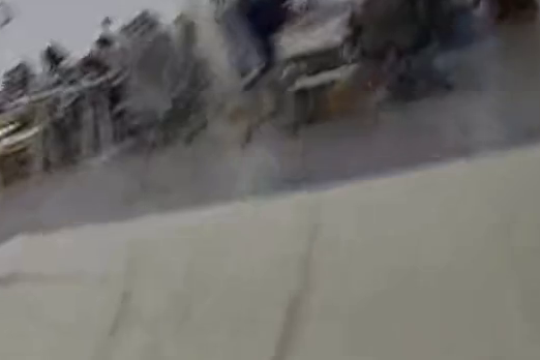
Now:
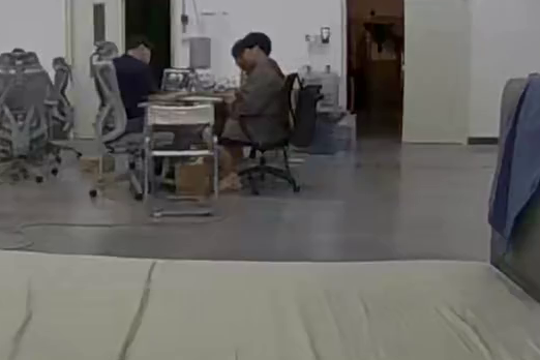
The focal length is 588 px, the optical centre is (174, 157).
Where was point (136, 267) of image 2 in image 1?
[293, 201]
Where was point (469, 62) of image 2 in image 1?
out of view
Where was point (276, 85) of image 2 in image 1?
out of view
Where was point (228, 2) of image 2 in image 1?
out of view
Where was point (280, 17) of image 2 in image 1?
out of view
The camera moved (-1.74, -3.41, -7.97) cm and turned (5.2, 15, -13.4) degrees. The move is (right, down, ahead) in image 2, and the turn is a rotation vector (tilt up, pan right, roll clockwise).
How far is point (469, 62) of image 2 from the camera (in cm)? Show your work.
Same point in image 1: out of view, so can't triangulate
Depth by eye ≈ 700.3 cm
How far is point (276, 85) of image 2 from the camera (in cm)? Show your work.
Same point in image 1: out of view, so can't triangulate
Depth by eye ≈ 452.6 cm
